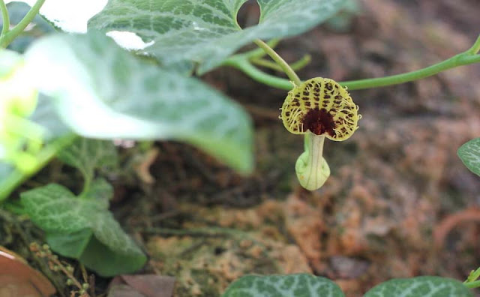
**Question:** Is it the large green leaf near 136,97 or the curved green flower tube near 319,124 that's closer to the camera?
A. the large green leaf
B. the curved green flower tube
**Answer:** A

**Question:** Could you tell me whether the curved green flower tube near 319,124 would fit into a gap 5 centimetres wide?
A. No
B. Yes
**Answer:** B

**Question:** Would the dark maroon flower center go between two walls 3 centimetres apart?
A. Yes
B. No
**Answer:** A

**Question:** Find the depth of the vine stem near 279,61.
A. 26.7 centimetres
B. 43.1 centimetres
**Answer:** A

**Question:** So how far away from us is the dark maroon flower center in this picture?
A. 8.4 centimetres
B. 28.9 centimetres
C. 4.5 centimetres
D. 15.6 centimetres
**Answer:** B

